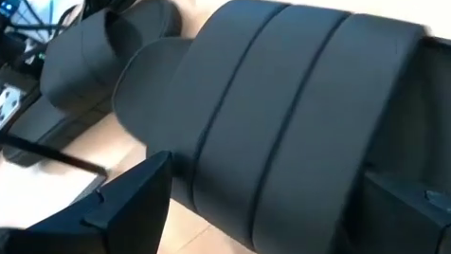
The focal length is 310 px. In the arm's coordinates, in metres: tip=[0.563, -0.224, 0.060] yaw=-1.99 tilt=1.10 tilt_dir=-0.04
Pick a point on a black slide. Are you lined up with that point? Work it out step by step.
Black slide: at (308, 94)
Spot straight below the gripper: (245, 160)
Gap right in the picture ≈ 0.031 m
Gap up in the picture ≈ 0.005 m
Picture right, in the arm's axes = (cos(yaw), sin(yaw)) = (cos(-1.99), sin(-1.99)) = (-0.407, -0.913)
Picture up, in the arm's axes = (-sin(yaw), cos(yaw)) = (0.913, -0.407)
Move = gap right * picture right + gap up * picture up = 0.031 * (-0.407, -0.913) + 0.005 * (0.913, -0.407) = (-0.008, -0.030) m
Goal = tip + move = (0.563, -0.224) + (-0.008, -0.030) = (0.555, -0.254) m
Length of the move = sqrt((-0.008)^2 + (-0.030)^2) = 0.031 m
Lined up (within 0.02 m)? 0.031 >= 0.02, so no
